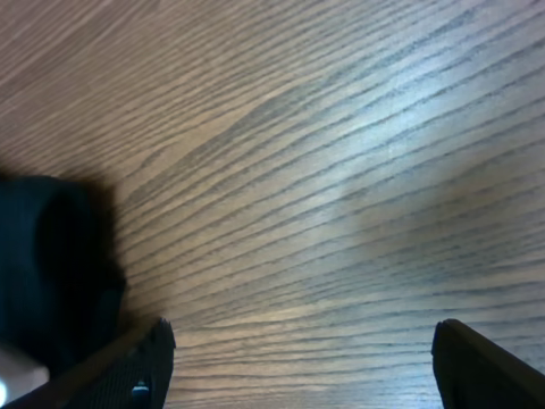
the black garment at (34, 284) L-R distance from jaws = left 169 millimetres
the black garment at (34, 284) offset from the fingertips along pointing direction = 114 millimetres
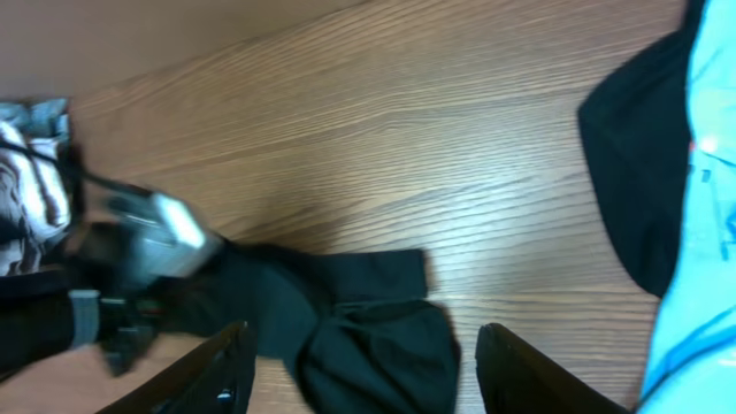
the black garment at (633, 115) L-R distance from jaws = right 260 millimetres
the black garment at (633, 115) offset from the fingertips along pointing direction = 294 millimetres
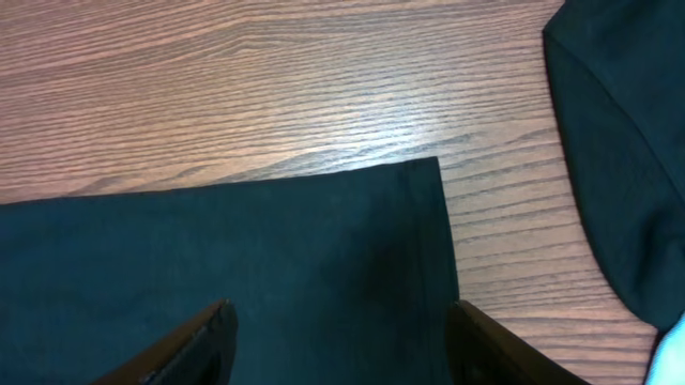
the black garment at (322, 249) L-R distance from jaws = left 12 millimetres
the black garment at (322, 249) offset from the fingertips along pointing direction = 131 millimetres
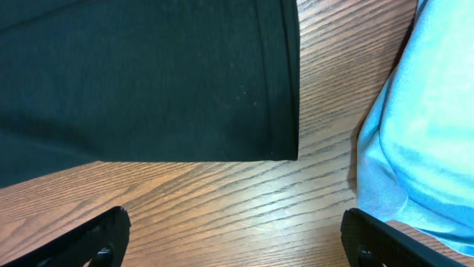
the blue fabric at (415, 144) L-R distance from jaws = right 128 millimetres
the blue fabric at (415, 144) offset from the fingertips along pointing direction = 79 millimetres
